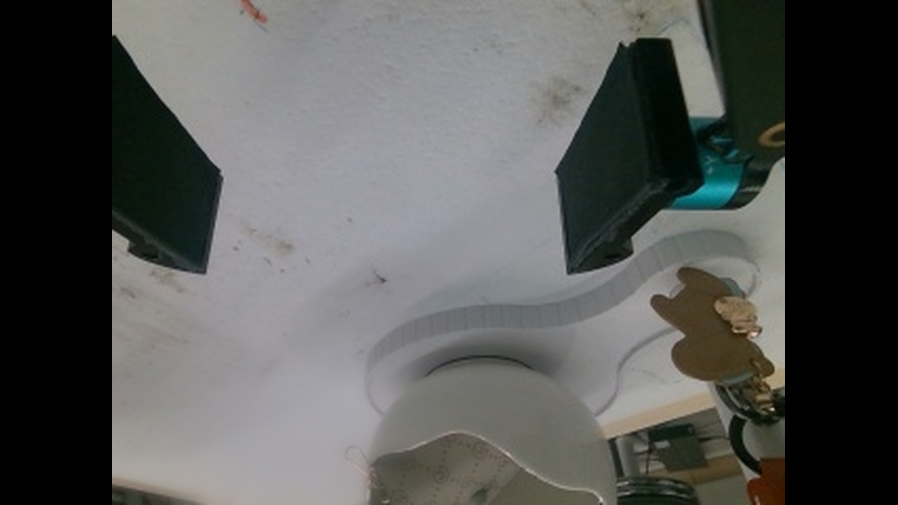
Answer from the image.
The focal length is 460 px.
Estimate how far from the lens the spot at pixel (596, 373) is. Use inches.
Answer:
11.6 in
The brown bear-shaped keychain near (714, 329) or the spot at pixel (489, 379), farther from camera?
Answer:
the spot at pixel (489, 379)
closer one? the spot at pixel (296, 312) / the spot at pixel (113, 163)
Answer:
the spot at pixel (113, 163)
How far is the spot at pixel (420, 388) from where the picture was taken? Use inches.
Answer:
10.0 in
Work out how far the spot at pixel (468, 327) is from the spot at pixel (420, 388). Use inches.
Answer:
1.7 in
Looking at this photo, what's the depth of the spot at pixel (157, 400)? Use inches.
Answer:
14.8 in
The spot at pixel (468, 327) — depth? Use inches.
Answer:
10.1 in
